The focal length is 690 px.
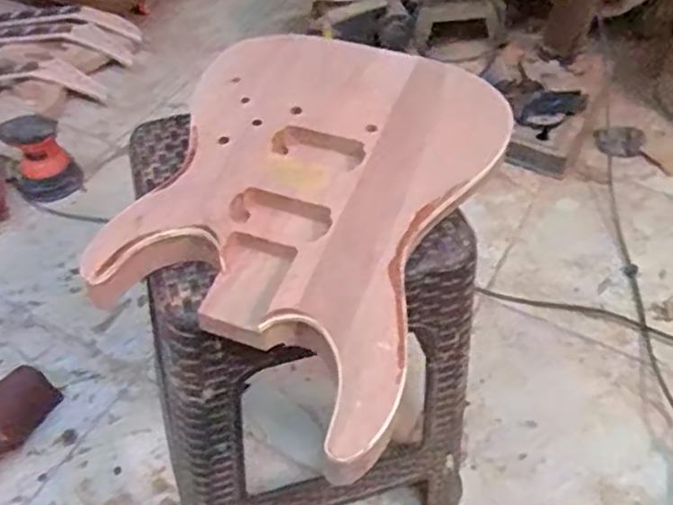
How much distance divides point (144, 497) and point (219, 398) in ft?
1.30

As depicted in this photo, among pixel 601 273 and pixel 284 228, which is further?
pixel 601 273

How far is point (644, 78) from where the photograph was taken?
1.43m

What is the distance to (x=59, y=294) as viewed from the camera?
1.13 m

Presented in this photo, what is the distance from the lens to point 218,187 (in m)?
0.58

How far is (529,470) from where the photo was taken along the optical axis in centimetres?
94.4

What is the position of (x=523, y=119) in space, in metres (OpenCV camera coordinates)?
(0.351, -0.251, 1.322)

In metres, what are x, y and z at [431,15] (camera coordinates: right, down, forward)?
(0.209, -0.527, 1.540)

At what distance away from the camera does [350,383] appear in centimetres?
46.6

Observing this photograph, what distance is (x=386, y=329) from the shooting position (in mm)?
491

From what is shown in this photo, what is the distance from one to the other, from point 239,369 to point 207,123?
0.746 feet

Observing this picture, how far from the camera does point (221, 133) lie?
623 mm

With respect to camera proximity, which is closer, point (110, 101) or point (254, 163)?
point (254, 163)

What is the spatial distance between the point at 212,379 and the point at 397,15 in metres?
1.08

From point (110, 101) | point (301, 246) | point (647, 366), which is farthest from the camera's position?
point (110, 101)

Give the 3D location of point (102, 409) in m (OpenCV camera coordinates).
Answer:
(-0.342, 0.229, 0.994)

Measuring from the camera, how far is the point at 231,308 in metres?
0.52

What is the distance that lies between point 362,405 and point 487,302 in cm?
70.6

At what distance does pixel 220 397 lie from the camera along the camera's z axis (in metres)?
0.61

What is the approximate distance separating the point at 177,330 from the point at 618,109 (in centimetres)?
113.1

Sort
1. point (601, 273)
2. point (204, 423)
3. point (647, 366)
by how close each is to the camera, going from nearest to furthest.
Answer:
point (204, 423) < point (647, 366) < point (601, 273)

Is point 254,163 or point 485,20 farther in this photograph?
point 485,20

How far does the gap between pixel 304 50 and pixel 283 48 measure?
27 millimetres
